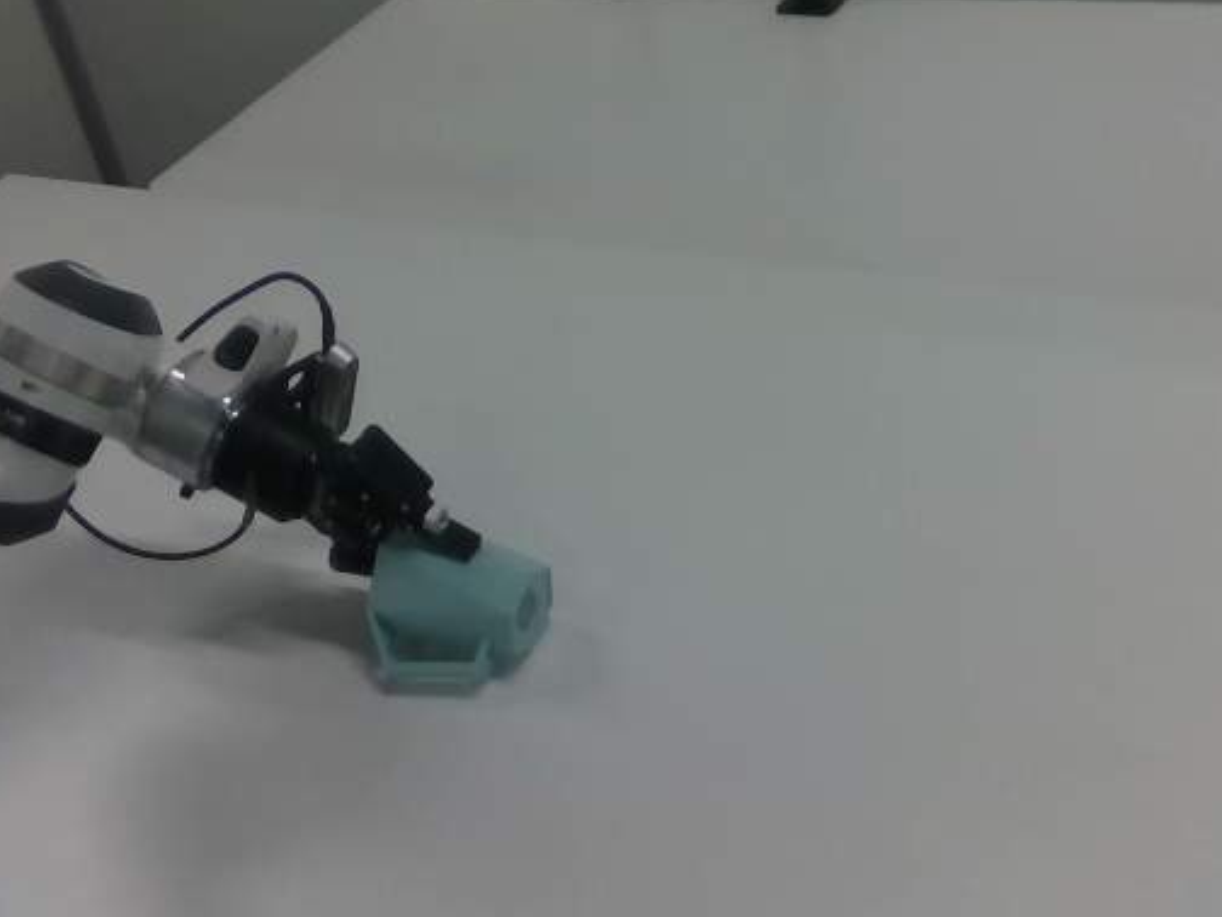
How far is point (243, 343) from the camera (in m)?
0.99
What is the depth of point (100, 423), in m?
0.93
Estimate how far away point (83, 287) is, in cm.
92.3
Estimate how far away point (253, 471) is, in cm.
97.8
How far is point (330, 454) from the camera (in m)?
0.97
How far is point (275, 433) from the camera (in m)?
0.98
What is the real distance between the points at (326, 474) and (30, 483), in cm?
18.5
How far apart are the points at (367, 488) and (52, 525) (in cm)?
19.9
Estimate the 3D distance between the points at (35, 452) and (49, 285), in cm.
10.4
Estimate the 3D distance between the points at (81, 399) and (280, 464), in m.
0.13
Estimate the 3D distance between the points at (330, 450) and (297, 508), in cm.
5.9
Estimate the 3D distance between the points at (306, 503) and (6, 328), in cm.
22.8
